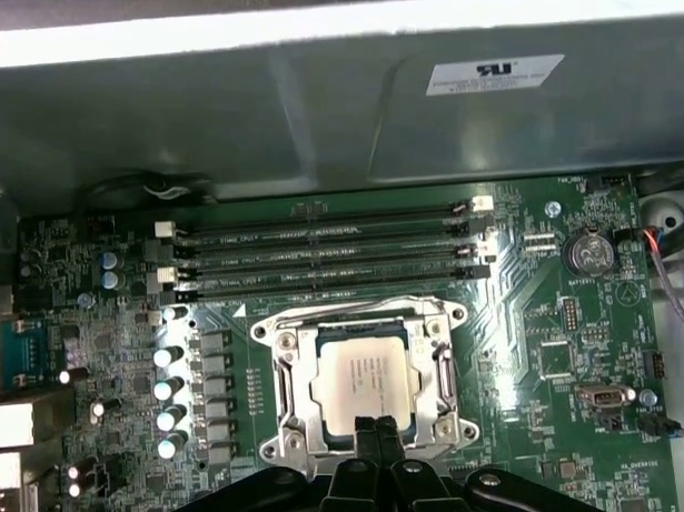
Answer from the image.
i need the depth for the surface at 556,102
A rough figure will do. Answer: Around 128 millimetres.
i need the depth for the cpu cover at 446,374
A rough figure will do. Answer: Around 201 millimetres.
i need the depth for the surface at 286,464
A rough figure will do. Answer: Around 203 millimetres.
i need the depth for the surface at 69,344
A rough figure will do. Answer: Around 208 millimetres.
